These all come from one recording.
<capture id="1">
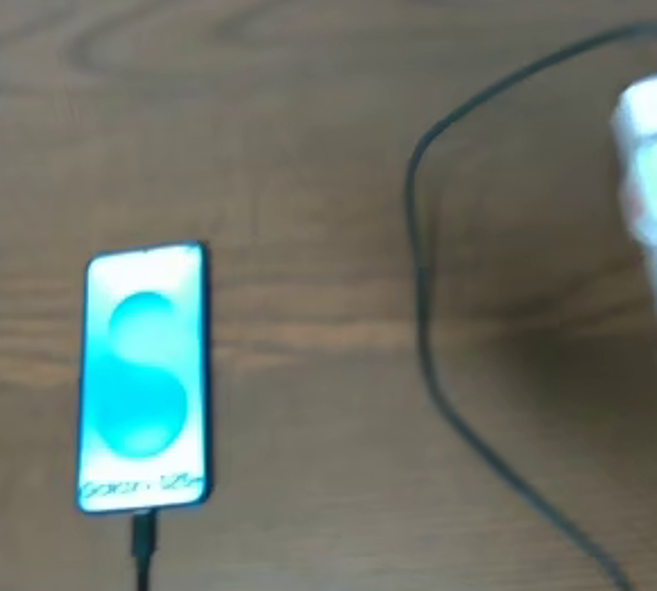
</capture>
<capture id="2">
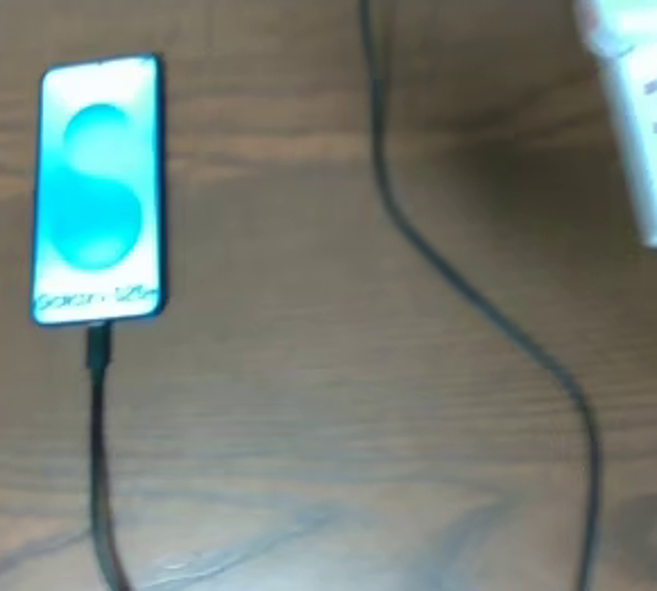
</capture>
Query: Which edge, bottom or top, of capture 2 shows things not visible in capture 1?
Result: Bottom.
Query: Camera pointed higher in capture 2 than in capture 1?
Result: No.
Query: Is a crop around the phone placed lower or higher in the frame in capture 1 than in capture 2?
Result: Lower.
